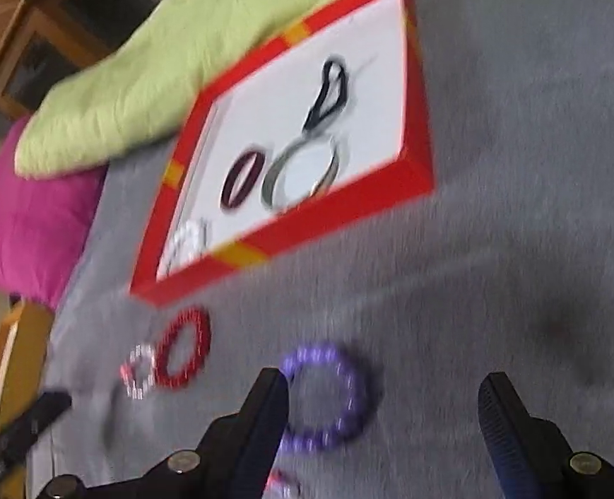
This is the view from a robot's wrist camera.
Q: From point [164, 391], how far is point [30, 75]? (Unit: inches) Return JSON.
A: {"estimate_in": 43.8}
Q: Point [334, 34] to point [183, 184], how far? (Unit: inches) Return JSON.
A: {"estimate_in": 8.3}
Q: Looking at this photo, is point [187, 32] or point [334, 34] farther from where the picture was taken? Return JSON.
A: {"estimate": "point [187, 32]"}
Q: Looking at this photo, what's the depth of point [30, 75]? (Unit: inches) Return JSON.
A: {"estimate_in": 37.6}
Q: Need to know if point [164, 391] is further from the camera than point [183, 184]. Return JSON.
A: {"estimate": false}
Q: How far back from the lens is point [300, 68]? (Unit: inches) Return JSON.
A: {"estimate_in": 15.4}
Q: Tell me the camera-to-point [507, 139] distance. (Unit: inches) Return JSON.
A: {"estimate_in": 7.7}
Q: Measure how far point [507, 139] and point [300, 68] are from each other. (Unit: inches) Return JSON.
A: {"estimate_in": 9.9}
